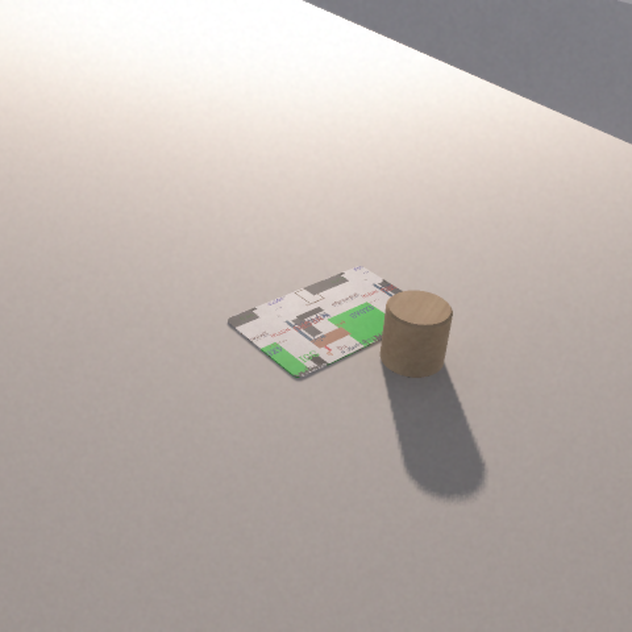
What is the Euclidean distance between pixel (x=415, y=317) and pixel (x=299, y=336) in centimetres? 5.8
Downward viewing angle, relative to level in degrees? 34
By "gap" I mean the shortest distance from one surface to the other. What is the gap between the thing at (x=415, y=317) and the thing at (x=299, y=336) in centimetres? 0.4
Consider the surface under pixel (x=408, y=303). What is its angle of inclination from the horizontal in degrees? 0
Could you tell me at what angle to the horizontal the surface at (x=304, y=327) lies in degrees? 0
